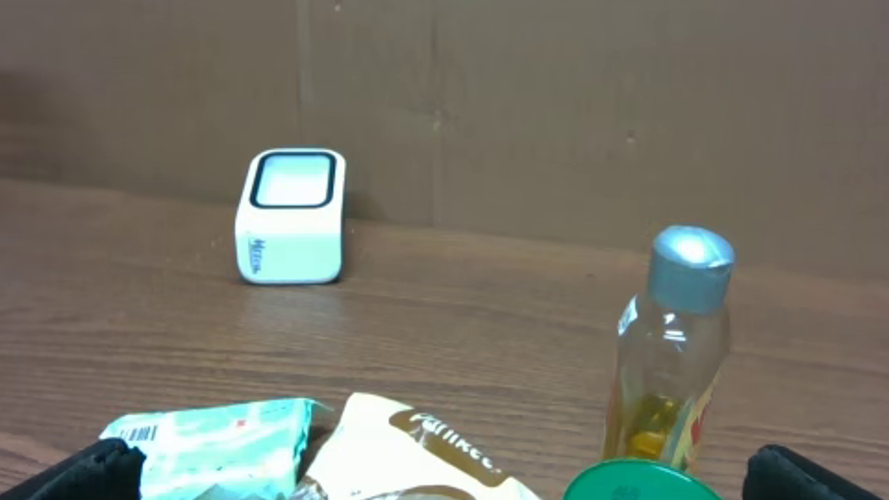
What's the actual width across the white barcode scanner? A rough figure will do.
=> approximately 9 centimeters
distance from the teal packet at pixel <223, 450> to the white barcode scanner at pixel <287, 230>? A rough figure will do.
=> approximately 23 centimeters
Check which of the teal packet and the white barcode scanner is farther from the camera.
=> the white barcode scanner
